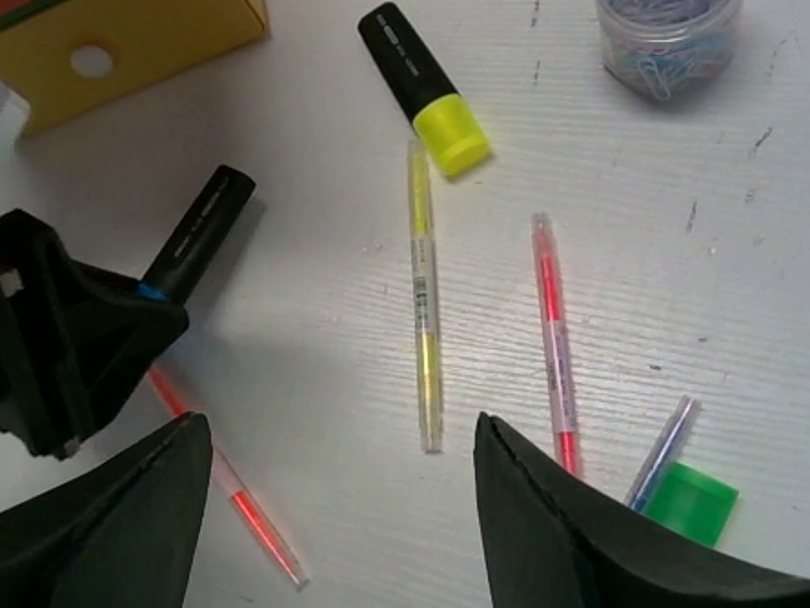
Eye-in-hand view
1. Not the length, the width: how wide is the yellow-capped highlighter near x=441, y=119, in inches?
Approximately 1.0 inches
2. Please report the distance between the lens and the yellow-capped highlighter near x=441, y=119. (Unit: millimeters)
Approximately 339 millimeters
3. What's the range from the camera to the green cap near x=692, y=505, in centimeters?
Approximately 26.8 centimeters
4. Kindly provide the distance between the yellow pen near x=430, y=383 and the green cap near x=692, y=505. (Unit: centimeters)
Approximately 11.9 centimeters
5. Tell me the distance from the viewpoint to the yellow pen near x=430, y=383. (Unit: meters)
Approximately 0.324 meters
